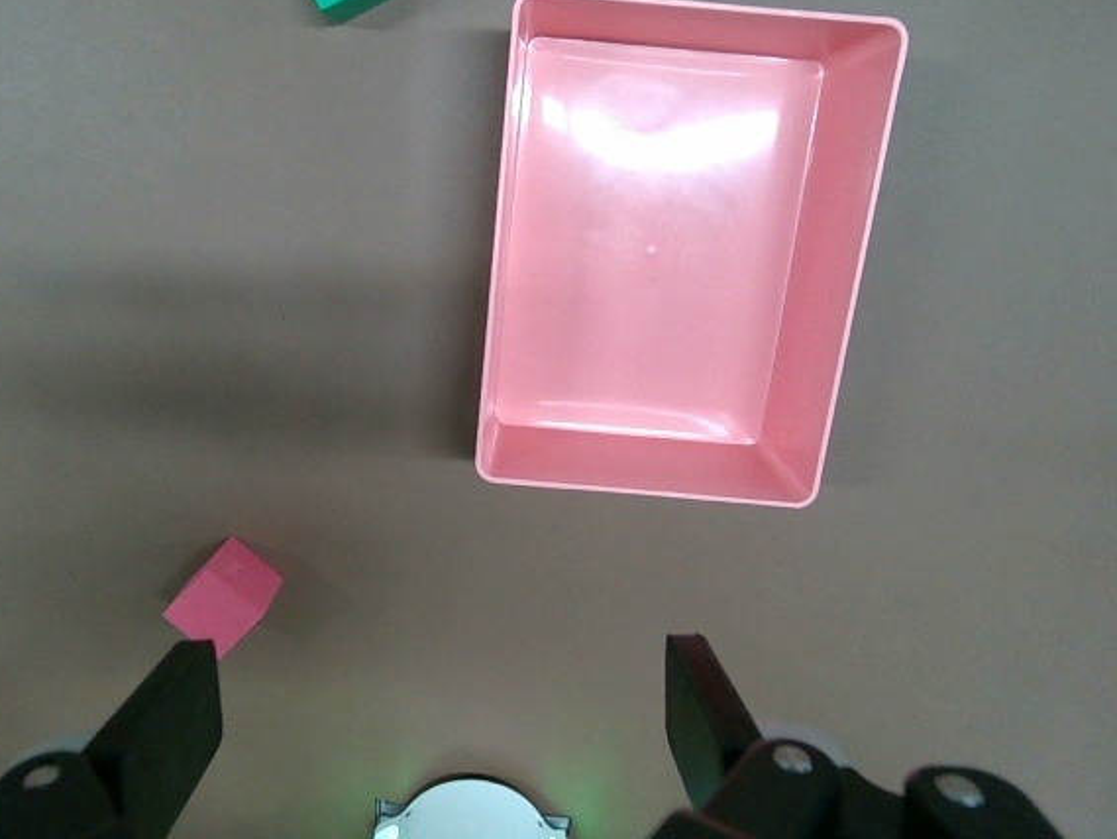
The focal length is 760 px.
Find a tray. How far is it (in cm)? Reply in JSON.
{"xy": [854, 270], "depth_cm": 49.6}
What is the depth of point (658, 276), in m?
0.592
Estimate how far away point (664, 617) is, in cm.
66.7
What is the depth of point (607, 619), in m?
0.670
